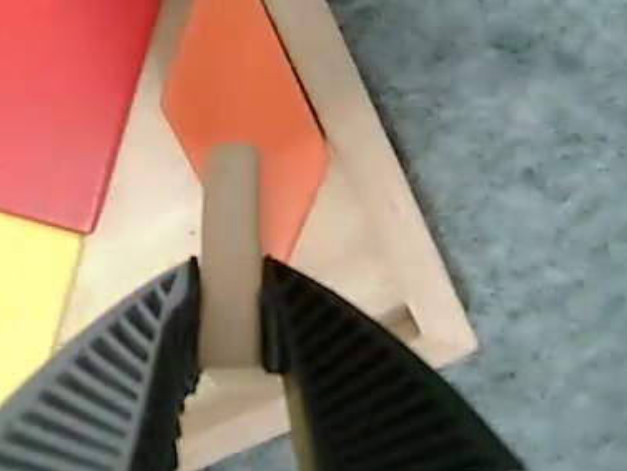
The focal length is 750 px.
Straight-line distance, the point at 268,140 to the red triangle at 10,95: 4.4 cm.
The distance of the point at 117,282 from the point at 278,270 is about 4.6 cm.
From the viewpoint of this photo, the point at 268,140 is 13.1 cm away.
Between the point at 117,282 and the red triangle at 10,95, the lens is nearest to the red triangle at 10,95.
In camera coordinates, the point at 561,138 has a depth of 13.9 cm.
